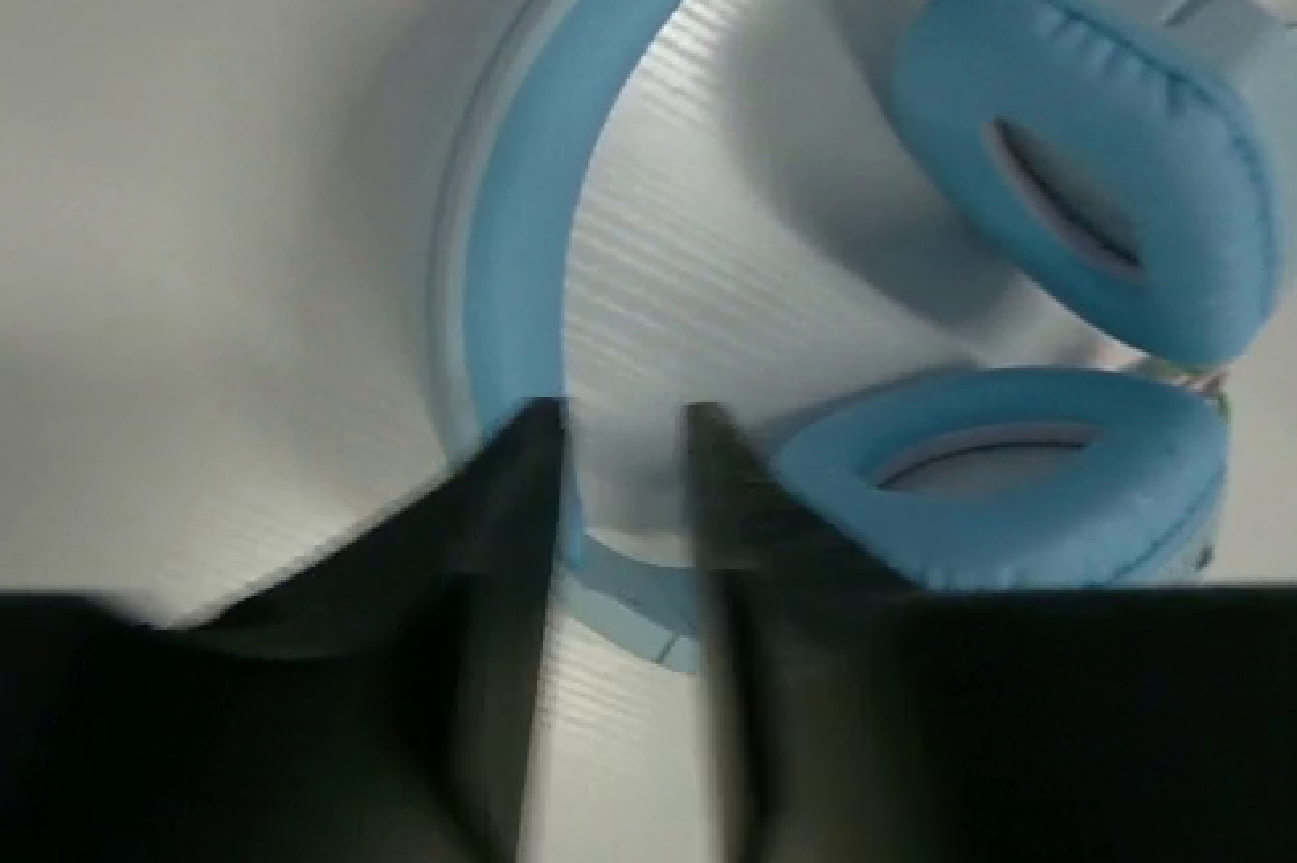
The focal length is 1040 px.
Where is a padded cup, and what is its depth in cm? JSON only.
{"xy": [1110, 160], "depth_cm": 20.4}
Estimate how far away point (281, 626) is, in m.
0.070
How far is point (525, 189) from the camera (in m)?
0.188
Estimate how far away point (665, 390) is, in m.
0.263
